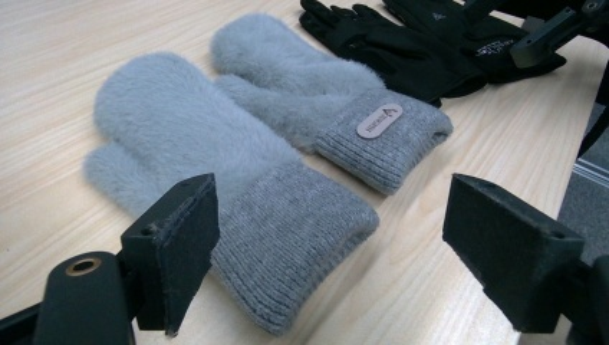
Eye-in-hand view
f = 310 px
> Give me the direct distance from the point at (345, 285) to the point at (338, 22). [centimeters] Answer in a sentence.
The distance of the point at (345, 285) from the point at (338, 22) is about 27.5 cm.
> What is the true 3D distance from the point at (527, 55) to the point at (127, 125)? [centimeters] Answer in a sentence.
In the real scene, the point at (527, 55) and the point at (127, 125) are separated by 28.6 cm, point to point.
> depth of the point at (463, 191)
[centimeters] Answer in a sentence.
The camera is separated from the point at (463, 191) by 8.8 cm.
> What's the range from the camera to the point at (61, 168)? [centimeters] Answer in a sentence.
From the lens, the point at (61, 168) is about 21.0 cm away.
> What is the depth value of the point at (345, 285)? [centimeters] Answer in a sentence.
The point at (345, 285) has a depth from the camera of 16.6 cm.
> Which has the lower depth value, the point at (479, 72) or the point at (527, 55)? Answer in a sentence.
Of the two, the point at (479, 72) and the point at (527, 55), the one nearest the camera is the point at (527, 55).
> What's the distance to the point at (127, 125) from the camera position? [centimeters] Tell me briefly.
The point at (127, 125) sits 20.6 cm from the camera.
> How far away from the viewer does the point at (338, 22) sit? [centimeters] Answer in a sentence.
The point at (338, 22) lies at roughly 33.1 cm from the camera.
